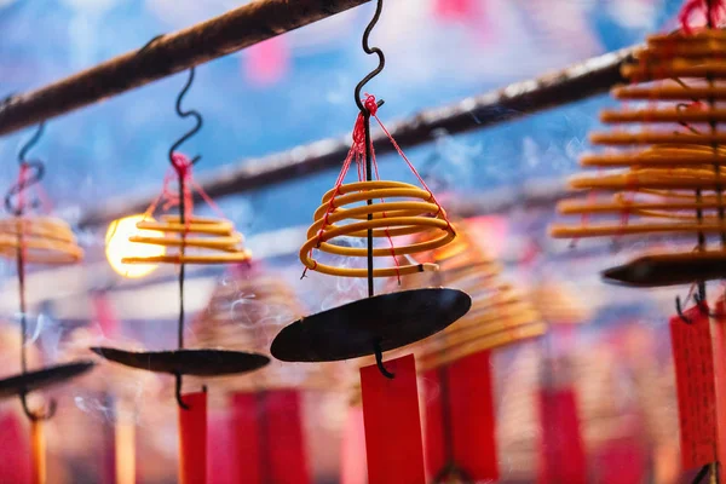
Camera distance of the round metal disc located at 369,324 in feet? Answer in a sentence.
Answer: The distance between the lens and the round metal disc located at 369,324 is 5.2ft.
Estimate depth: the blurred incense coil located at 485,310. I need it in feet. Answer in a sentence.
Answer: The distance between the lens and the blurred incense coil located at 485,310 is 6.7ft.
Give an estimate of the distance between the red string located at 359,159 and the wooden rod located at 403,133. I need it in feet. Answer in a sentence.
Answer: The real-world distance between the red string located at 359,159 and the wooden rod located at 403,133 is approximately 1.8ft.
Determine the distance from the hanging wire located at 183,220 to the blurred incense coil located at 485,310. I need it in feet. Answer in a sentence.
Answer: The hanging wire located at 183,220 and the blurred incense coil located at 485,310 sit about 1.6ft from each other.
What is the distance between the camera and the wooden rod located at 403,133 in feet? Answer in a sentence.
Answer: The estimated depth of the wooden rod located at 403,133 from the camera is 7.7ft.
